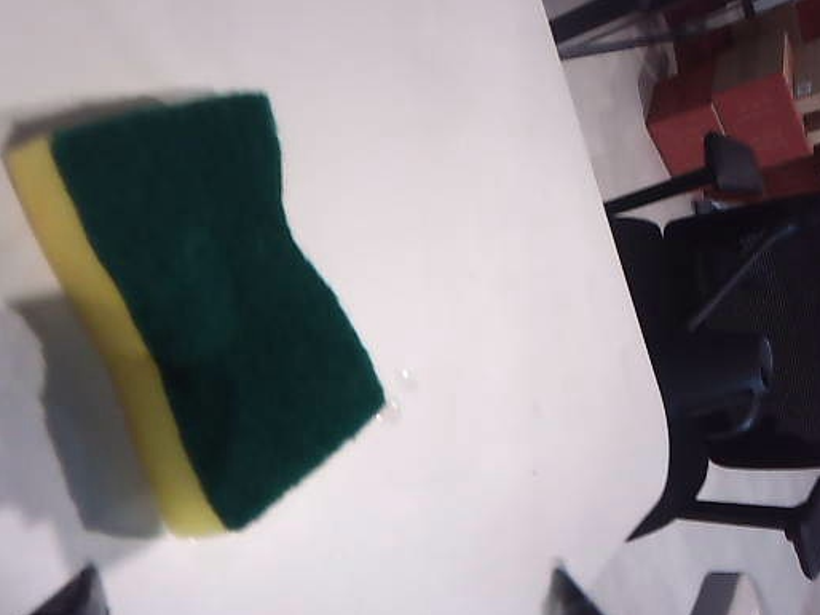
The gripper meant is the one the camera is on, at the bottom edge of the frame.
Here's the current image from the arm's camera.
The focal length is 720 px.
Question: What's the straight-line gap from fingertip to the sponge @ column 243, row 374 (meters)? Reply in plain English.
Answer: Looks like 0.098 m.

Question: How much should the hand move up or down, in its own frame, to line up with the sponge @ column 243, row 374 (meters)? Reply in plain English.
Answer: You'd move 0.027 m down.

